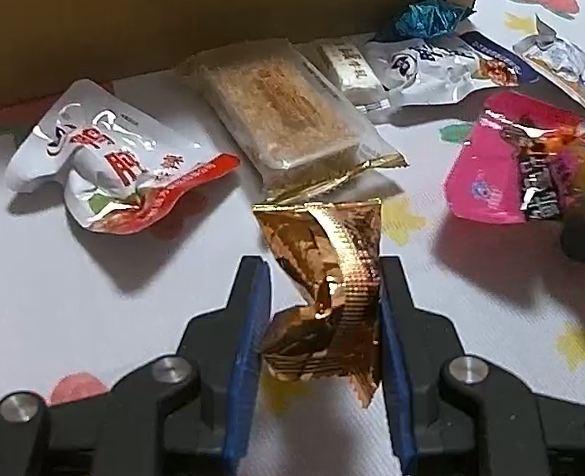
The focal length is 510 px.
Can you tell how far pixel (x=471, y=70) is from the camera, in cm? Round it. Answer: It's about 25 cm away.
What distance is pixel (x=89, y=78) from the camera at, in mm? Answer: It's 235 mm away.
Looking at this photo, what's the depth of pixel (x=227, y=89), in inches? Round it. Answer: Pixel (x=227, y=89) sits about 8 in away.
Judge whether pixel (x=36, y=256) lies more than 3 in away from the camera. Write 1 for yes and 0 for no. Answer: 1
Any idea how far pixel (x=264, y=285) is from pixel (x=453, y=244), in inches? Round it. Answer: Around 4 in, point to point.
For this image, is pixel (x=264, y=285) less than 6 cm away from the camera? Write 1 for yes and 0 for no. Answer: 0
